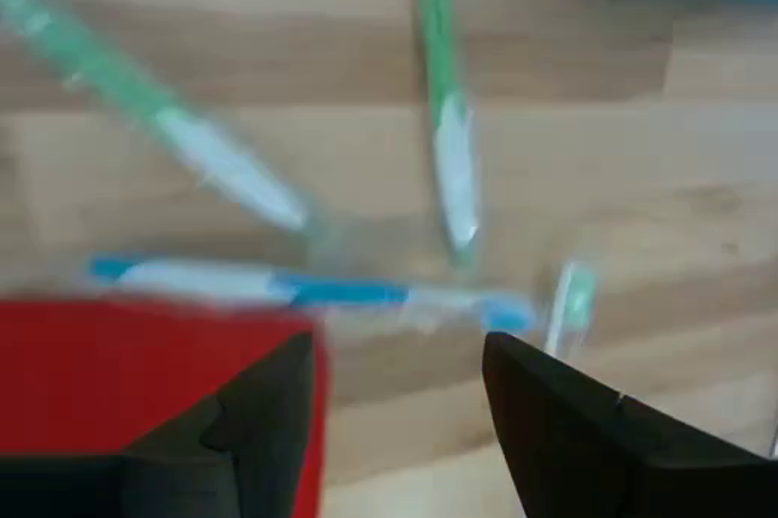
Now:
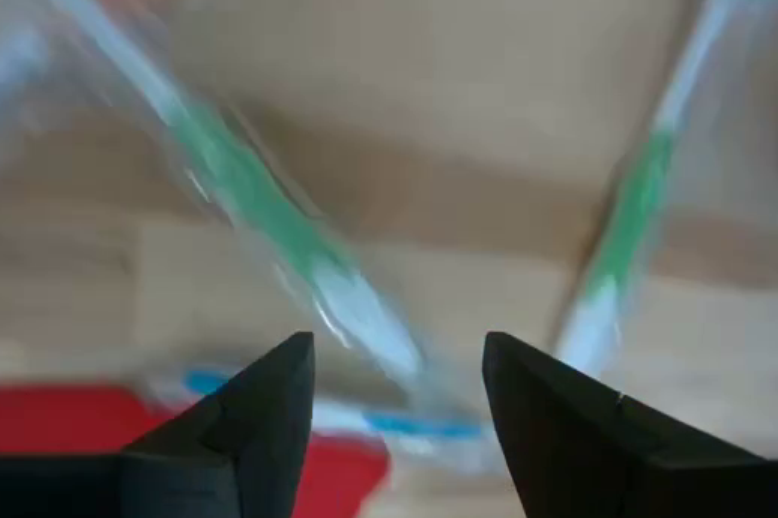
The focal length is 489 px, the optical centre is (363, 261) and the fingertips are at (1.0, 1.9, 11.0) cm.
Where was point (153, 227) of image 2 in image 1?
[26, 123]
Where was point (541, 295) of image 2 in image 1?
[402, 137]
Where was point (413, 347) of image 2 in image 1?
[302, 206]
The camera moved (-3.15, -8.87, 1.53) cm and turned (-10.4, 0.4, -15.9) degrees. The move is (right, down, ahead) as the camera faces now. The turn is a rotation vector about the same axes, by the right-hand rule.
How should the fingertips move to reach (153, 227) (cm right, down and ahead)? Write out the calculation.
Same point in image 1: (26, 123)
Lens distortion: small
With the camera's turn undone = (26, 123) rotated by (10.4, -0.4, 15.9) degrees = (59, -79)
Disparity in y = -79 - 227 = -306 px
Pixels from centre = -79 - 261 = -340 px
Depth = (focal length × move down - pixels from centre × move ahead) / disparity = (489 × (-8.87) - (-340) × 1.53) / (-306) = (-4337.43 - (-520.2)) / (-306) = -3817.23 / (-306) = 12.5 cm
Right of the camera = (x - centre x) × depth / focal length = (153 - 363) × 12.5 / 489 = -5.4 cm
Down from the camera = (y - centre y) × depth / focal length = (227 - 261) × 12.5 / 489 = -0.9 cm
Offset = (right, down, depth) - fingertips = (-5.4, -0.9, 12.5) - (1.0, 1.9, 11.0) = (-6.4, -2.8, 1.5) cm
If I closed now, would that point be between the fingertips? no
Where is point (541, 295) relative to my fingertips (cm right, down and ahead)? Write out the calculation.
Same point in image 1: (402, 137)
Lens distortion: small
With the camera's turn undone = (402, 137) rotated by (10.4, -0.4, 15.9) degrees = (448, 55)
Disparity in y = 55 - 295 = -240 px
Pixels from centre = 55 - 261 = -206 px
Depth = (focal length × move down - pixels from centre × move ahead) / disparity = (489 × (-8.87) - (-206) × 1.53) / (-240) = (-4337.43 - (-315.18)) / (-240) = -4022.25 / (-240) = 16.8 cm
Right of the camera = (x - centre x) × depth / focal length = (541 - 363) × 16.8 / 489 = 6.1 cm
Down from the camera = (y - centre y) × depth / focal length = (295 - 261) × 16.8 / 489 = 1.2 cm
Offset = (right, down, depth) - fingertips = (6.1, 1.2, 16.8) - (1.0, 1.9, 11.0) = (5.1, -0.7, 5.8) cm
If I closed now, would that point be between the fingertips? no
